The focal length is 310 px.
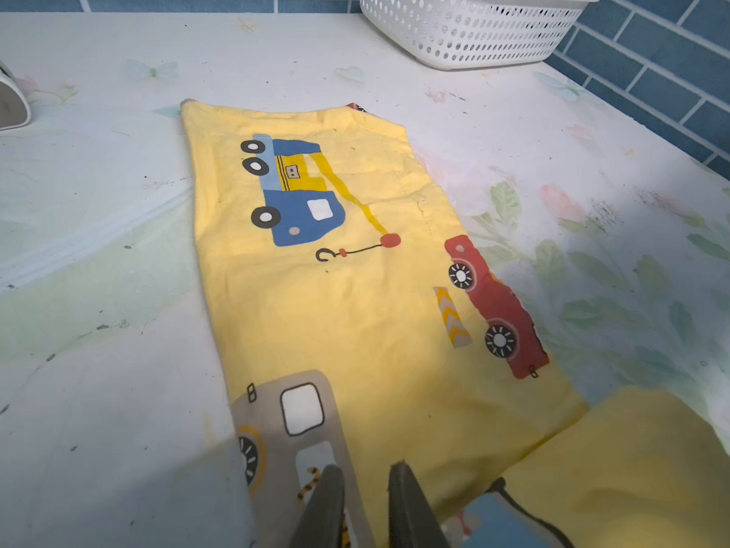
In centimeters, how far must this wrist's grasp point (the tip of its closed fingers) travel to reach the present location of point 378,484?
4.1

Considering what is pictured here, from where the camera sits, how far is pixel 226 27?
35.2 centimetres

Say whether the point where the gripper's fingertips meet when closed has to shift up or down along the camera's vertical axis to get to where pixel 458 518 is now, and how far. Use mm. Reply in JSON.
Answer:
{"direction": "down", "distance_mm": 34}

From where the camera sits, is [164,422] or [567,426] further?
[567,426]

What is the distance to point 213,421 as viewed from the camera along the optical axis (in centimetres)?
13.1

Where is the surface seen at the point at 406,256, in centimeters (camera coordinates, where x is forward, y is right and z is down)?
(19.7, 2.6, -1.0)

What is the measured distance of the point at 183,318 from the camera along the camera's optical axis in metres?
0.15

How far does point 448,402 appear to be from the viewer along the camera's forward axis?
0.15 m

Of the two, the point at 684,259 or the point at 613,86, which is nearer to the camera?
the point at 684,259

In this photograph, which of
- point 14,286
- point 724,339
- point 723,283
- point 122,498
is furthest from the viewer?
point 723,283

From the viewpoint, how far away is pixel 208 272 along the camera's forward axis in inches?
6.47

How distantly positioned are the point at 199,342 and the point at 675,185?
52.4 centimetres

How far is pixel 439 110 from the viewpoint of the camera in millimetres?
345

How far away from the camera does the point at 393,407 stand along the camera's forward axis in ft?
0.46

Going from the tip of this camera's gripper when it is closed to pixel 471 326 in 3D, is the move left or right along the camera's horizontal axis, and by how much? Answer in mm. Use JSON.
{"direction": "right", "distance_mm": 62}

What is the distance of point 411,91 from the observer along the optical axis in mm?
358

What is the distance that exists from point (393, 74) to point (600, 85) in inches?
16.28

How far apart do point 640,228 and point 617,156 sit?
0.428 feet

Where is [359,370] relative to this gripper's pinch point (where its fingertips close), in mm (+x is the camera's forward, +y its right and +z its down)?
(55, -3, -12)

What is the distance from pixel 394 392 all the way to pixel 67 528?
130mm

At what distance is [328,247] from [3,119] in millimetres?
218

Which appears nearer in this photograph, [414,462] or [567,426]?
[414,462]

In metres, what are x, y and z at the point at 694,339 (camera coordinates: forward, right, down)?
(0.228, 0.249, 0.046)

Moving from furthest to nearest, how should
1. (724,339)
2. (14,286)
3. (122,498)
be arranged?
(724,339) → (14,286) → (122,498)

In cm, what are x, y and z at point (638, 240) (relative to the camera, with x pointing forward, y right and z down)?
(28.7, 25.6, -2.8)

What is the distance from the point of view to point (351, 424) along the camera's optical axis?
133 millimetres

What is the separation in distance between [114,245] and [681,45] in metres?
0.71
